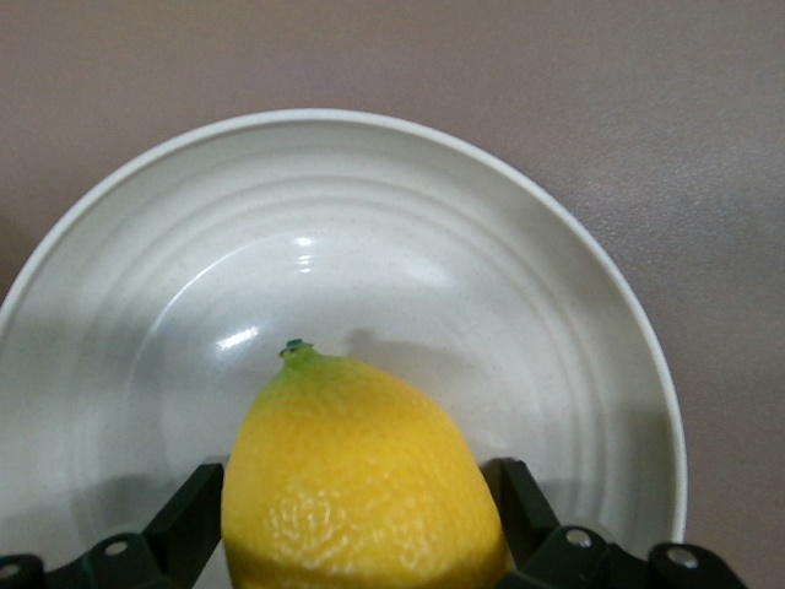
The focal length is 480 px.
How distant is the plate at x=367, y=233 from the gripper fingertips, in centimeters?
8.2
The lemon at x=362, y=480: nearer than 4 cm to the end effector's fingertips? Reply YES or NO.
NO
